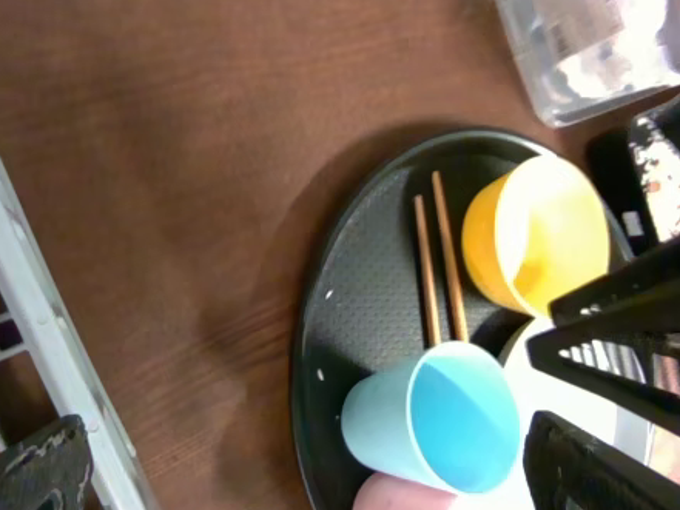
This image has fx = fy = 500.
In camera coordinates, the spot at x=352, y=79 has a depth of 35.7 centimeters.
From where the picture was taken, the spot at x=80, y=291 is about 25.3 centimeters away.
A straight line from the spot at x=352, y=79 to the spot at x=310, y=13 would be 5.2 centimeters long.
